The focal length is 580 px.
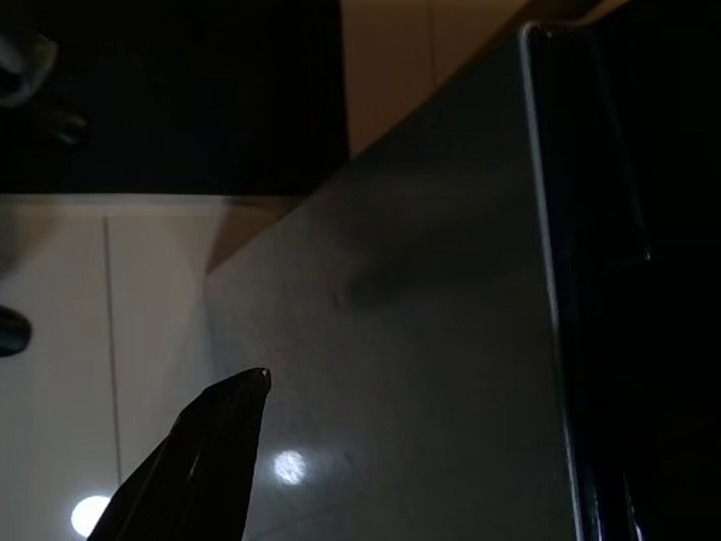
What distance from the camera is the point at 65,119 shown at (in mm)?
869

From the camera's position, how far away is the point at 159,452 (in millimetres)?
87

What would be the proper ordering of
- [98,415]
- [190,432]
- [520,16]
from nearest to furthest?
[190,432], [520,16], [98,415]

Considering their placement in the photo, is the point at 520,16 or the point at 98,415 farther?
the point at 98,415

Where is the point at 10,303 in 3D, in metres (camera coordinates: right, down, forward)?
(-0.494, 0.046, 0.834)

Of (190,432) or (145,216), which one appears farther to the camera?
(145,216)

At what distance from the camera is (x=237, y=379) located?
0.349ft

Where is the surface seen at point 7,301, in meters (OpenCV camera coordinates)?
(-0.498, 0.044, 0.834)

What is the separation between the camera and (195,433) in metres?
0.089

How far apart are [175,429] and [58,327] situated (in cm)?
86.4

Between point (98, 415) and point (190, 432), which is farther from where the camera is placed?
point (98, 415)

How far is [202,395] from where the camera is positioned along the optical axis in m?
0.102

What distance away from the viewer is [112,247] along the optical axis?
0.895 m

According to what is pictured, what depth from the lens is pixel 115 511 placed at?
0.077 m

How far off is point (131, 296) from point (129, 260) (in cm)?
5.5

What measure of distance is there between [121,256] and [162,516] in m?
0.892

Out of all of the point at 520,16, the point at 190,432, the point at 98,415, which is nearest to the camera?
the point at 190,432

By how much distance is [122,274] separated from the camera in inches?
35.21

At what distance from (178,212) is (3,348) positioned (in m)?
0.311

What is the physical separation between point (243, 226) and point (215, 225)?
47mm

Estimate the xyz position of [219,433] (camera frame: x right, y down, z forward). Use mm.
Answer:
(-22, 25, 90)

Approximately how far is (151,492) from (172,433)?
0.52 inches

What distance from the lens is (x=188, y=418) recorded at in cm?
9.3
